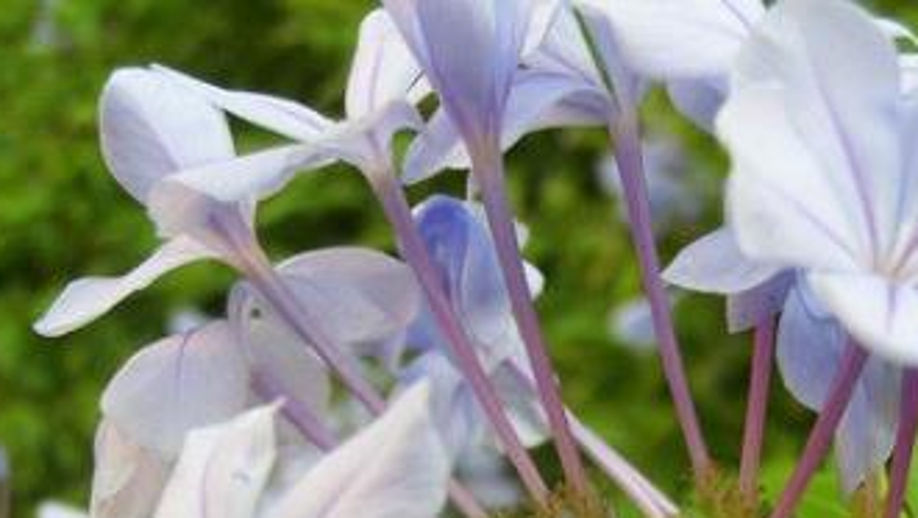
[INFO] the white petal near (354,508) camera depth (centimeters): 19.0
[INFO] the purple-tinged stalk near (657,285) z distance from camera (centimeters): 22.1
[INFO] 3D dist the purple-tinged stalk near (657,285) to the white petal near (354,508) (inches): 1.5
